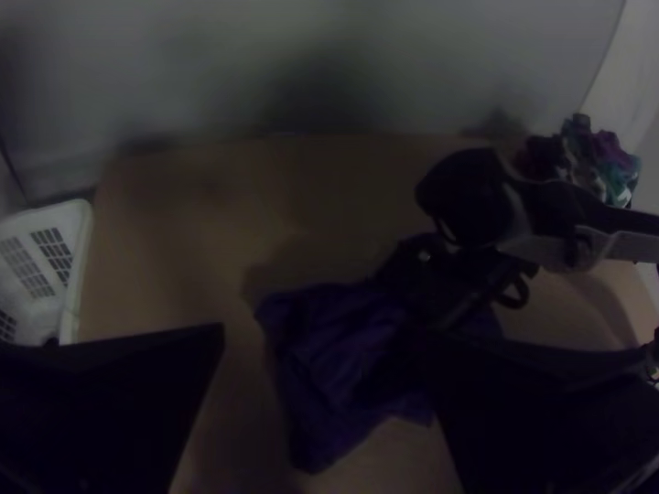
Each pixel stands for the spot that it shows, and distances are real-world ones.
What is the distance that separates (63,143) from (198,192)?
0.467 metres

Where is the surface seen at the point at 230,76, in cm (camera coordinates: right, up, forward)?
(-20.9, 36.7, 58.2)

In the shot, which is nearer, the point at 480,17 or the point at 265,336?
the point at 265,336

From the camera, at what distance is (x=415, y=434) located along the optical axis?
0.300 m

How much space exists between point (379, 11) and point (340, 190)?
420 millimetres

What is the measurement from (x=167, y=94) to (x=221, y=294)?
0.487 m

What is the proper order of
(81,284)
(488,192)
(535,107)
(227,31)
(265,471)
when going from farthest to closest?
(535,107) → (227,31) → (81,284) → (265,471) → (488,192)

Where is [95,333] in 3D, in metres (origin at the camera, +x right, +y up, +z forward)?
(-0.296, -0.109, 0.309)

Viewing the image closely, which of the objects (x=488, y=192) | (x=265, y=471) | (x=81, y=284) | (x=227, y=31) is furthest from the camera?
(x=227, y=31)

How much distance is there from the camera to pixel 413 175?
58.4cm

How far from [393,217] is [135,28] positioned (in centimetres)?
62.0

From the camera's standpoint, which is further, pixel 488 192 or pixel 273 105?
pixel 273 105

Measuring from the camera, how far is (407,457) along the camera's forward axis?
0.283 meters

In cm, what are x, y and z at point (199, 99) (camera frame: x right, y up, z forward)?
(-28.4, 32.9, 60.1)

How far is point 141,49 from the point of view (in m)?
0.462

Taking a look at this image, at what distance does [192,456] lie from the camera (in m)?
0.251

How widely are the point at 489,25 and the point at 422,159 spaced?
44.4cm

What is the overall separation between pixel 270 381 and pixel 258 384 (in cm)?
1.4

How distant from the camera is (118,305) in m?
0.339

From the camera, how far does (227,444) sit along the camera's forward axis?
0.268 meters

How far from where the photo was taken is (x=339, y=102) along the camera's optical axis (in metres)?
0.710

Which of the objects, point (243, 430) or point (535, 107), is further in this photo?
point (535, 107)

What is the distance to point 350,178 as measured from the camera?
0.547 meters
